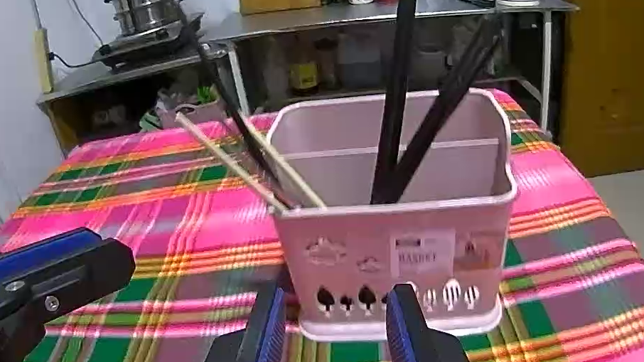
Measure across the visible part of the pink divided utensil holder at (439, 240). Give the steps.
True size ≈ 13.8 cm
Edge pixels: (276, 225), (511, 207)
Apparent size = √((511 − 276)² + (225 − 207)²) = 236 px
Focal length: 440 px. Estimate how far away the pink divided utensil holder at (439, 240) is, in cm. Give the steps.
Depth = focal length × true size ÷ apparent size = 440 × 13.8 ÷ 236 = 25.7 cm
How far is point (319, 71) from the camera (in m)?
1.640
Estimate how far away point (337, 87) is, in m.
1.669
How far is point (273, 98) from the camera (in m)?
1.674
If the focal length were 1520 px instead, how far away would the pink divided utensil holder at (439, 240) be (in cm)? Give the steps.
Depth = focal length × true size ÷ apparent size = 1520 × 13.8 ÷ 236 = 88.9 cm
